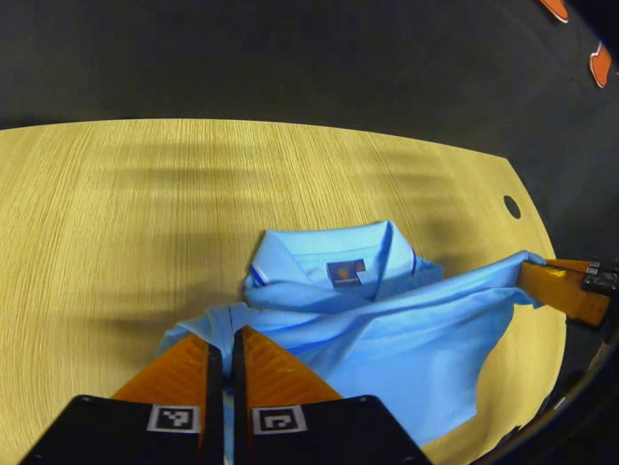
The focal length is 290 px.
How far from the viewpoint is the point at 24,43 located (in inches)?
4.09

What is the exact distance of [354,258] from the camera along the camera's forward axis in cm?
26.8

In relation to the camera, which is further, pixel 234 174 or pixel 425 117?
pixel 425 117

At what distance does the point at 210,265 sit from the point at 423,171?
31.4 centimetres

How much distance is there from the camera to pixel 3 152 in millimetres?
178

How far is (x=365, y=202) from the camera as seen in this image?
0.314 metres

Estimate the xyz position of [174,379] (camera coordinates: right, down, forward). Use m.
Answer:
(-0.047, 0.067, 0.088)

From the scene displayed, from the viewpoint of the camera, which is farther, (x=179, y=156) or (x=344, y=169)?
(x=344, y=169)

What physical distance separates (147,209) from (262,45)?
0.695ft

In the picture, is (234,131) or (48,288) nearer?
(48,288)

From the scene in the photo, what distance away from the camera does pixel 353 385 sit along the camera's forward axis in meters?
0.196

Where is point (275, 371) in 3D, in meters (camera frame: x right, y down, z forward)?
(-0.010, 0.066, 0.106)

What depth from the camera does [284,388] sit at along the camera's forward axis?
0.095 meters

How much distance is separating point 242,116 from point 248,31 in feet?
0.385

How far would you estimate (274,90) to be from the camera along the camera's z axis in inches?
10.62

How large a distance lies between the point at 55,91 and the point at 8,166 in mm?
121

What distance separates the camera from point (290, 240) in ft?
0.830

